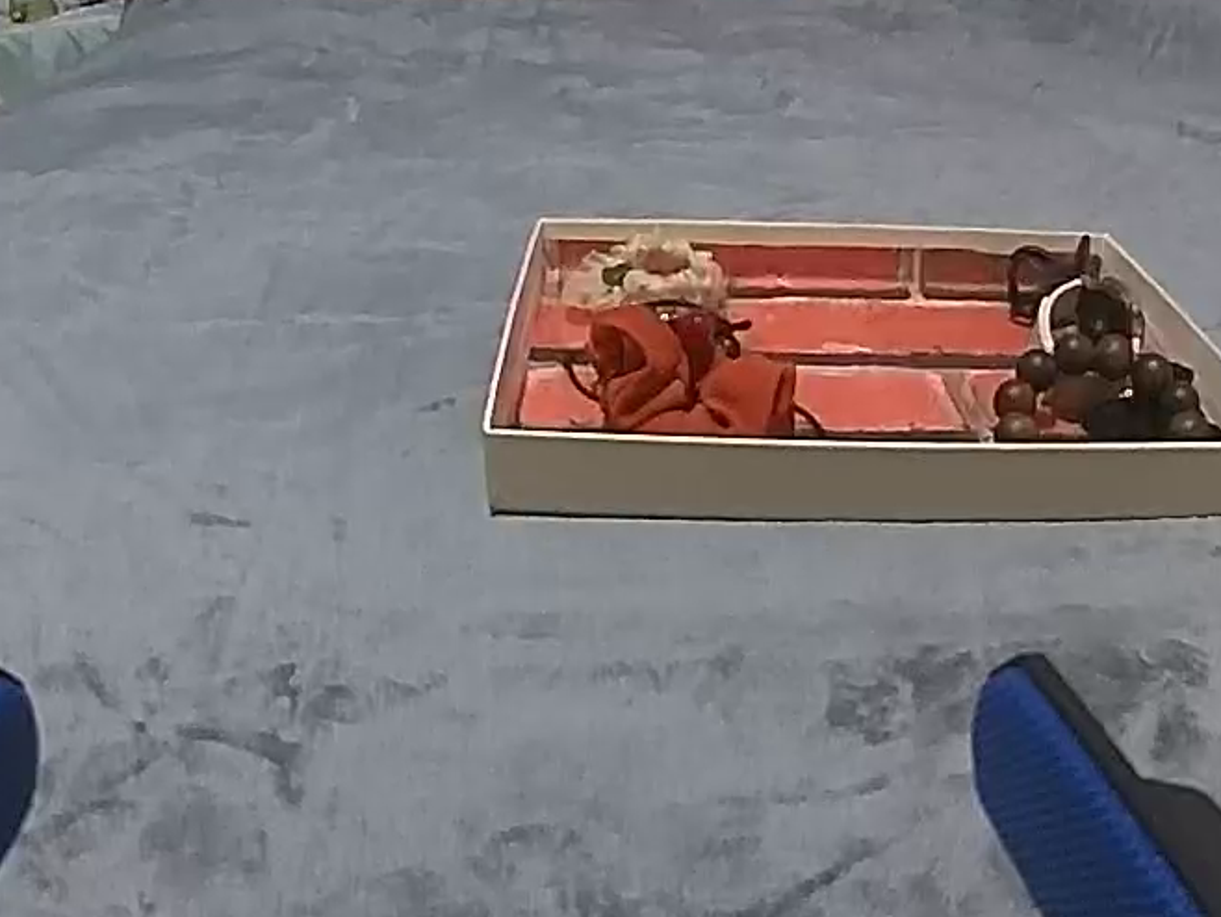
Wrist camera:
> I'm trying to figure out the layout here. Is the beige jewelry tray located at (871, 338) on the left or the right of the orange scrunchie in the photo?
Right.
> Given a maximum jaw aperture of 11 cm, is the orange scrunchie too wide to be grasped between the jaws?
No.
